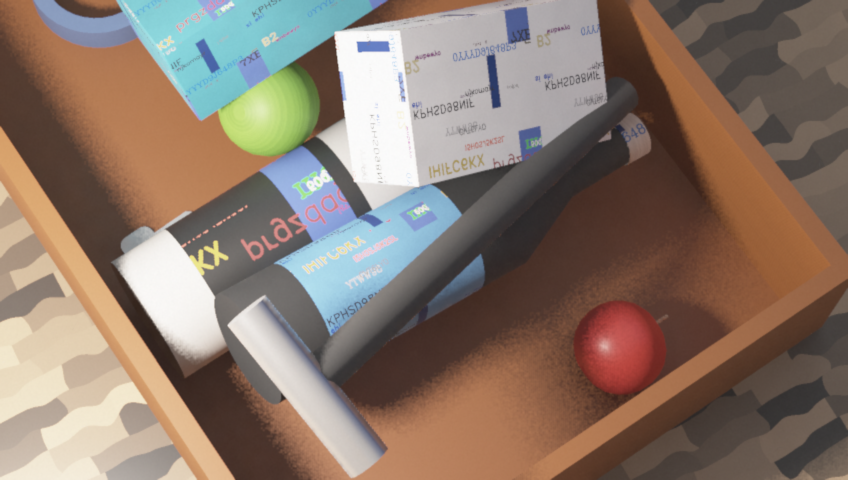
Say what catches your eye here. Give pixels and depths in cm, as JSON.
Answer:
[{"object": "hammer", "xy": [408, 293], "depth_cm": 122.7}]

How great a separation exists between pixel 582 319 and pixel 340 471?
0.607 feet

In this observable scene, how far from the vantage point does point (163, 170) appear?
4.737 feet

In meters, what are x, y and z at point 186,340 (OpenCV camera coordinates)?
(-0.148, 0.063, 1.330)

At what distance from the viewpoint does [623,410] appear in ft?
4.178

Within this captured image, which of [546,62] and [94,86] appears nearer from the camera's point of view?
[546,62]

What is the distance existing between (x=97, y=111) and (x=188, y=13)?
7.08 inches

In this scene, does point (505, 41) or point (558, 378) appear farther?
point (558, 378)

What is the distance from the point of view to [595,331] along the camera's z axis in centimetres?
135.4

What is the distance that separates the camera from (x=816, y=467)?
4.550ft

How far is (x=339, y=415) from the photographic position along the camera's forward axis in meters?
1.179

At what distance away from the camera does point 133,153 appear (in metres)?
1.448

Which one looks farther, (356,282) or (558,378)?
(558,378)

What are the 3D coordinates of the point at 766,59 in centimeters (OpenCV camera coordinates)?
(23.8, -12.6, 148.1)

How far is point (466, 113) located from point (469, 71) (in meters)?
0.025

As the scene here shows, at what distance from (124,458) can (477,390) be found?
0.768 feet

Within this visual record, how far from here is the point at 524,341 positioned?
4.621 feet

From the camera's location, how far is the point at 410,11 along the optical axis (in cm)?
148.6
